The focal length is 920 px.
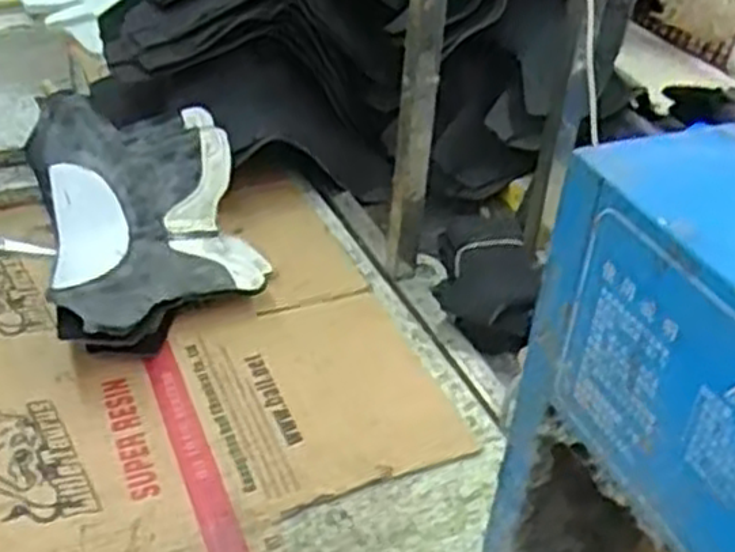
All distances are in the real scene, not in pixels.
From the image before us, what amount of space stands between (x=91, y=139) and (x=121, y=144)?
1.26 inches

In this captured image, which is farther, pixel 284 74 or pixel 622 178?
pixel 284 74

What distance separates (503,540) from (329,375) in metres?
0.26

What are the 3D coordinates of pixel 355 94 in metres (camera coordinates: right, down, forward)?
(-0.016, -0.231, 1.176)

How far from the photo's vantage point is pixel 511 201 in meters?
1.09

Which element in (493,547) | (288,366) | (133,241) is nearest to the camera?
(493,547)

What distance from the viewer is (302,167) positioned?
1.10 metres

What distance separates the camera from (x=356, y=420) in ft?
2.61

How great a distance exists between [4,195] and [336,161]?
413mm

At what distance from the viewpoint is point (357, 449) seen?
0.77 meters

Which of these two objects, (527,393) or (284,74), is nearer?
(527,393)

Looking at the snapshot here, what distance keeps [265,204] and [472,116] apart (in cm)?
26.7

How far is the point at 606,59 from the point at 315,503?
639 millimetres

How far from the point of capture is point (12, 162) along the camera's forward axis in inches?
41.59

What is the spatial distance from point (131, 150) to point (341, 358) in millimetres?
355

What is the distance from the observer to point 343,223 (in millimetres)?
1070

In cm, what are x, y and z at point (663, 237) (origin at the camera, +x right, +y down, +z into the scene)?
(13.5, -1.8, 42.1)

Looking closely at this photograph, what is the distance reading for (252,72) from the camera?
44.55 inches

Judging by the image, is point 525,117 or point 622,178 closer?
point 622,178

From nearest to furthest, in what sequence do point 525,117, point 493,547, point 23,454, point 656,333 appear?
point 656,333, point 493,547, point 23,454, point 525,117

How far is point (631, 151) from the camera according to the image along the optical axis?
0.47 m

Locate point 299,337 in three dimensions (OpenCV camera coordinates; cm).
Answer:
(-6.4, 5.9, 87.6)

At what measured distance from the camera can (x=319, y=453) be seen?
768 mm
